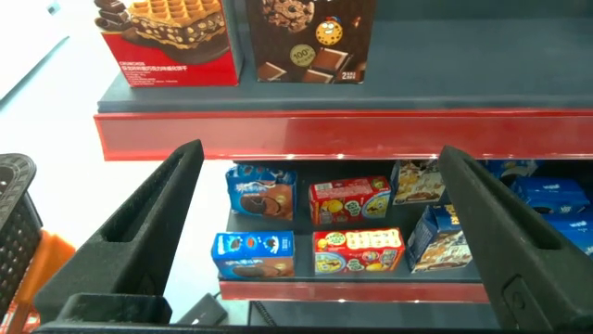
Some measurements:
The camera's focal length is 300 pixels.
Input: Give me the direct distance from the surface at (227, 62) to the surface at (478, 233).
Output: 20.7 centimeters
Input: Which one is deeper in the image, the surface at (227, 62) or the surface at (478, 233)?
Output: The surface at (227, 62)
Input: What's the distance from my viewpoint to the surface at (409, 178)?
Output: 57.4 centimeters
